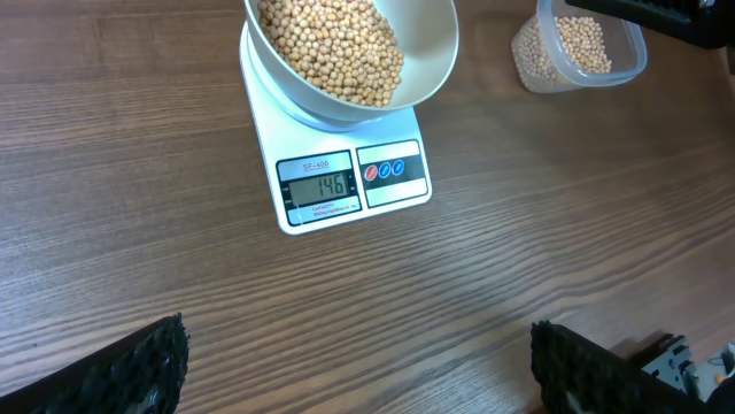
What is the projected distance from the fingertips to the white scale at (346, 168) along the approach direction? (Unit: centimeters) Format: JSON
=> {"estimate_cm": 23.8}
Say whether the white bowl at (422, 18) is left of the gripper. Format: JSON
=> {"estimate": false}
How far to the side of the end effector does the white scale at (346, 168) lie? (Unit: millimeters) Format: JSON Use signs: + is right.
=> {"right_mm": -20}
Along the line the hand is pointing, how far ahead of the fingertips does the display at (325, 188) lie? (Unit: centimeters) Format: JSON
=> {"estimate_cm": 22.3}
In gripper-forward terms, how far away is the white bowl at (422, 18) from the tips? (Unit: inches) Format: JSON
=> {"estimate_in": 11.4}
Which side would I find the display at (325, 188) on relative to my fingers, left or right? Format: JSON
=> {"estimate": "left"}
